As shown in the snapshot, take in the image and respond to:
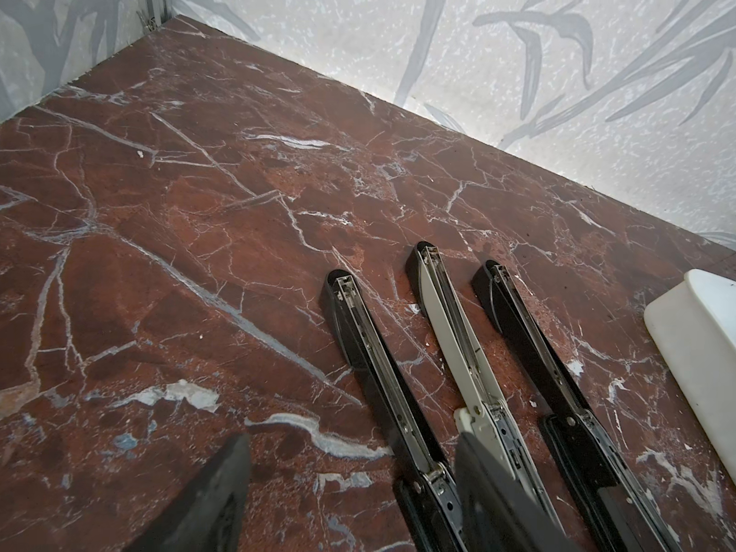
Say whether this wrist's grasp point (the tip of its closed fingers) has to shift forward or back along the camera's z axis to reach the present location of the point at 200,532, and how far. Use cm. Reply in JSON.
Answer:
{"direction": "back", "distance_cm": 2.9}

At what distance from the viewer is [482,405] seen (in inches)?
8.80

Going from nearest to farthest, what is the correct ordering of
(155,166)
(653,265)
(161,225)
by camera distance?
(161,225), (155,166), (653,265)

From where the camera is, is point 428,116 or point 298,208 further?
point 428,116

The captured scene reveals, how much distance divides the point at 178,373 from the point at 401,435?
0.143 metres

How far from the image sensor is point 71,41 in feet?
1.132

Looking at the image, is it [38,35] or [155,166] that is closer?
[155,166]

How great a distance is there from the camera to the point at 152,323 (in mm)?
198

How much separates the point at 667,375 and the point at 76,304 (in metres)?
0.551

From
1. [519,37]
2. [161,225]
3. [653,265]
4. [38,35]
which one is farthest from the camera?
[653,265]

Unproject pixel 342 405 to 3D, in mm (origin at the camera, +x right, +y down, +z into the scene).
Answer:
(-19, 84, 214)

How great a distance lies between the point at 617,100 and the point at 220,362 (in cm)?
67.3

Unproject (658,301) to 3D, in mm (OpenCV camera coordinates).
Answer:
(343, 28, 387)

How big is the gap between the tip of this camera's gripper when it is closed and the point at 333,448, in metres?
0.117

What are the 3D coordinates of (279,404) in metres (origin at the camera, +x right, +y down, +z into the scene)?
(-0.058, 0.078, 0.200)

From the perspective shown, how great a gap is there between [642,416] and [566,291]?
0.133m

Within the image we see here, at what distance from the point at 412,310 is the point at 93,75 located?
393 millimetres

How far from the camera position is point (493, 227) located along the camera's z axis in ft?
1.329

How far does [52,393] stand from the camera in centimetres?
16.0

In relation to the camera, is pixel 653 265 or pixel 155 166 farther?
pixel 653 265

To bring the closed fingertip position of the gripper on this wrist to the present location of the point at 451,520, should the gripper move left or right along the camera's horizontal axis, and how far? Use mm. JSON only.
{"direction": "right", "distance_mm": 52}

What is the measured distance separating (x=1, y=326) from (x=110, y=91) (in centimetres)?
24.7

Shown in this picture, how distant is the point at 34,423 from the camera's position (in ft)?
0.495

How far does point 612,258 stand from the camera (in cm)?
46.9

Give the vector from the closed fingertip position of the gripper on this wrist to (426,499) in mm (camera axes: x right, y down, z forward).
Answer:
(39, 69, 85)

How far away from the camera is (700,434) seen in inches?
12.85

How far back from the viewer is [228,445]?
8.4 cm
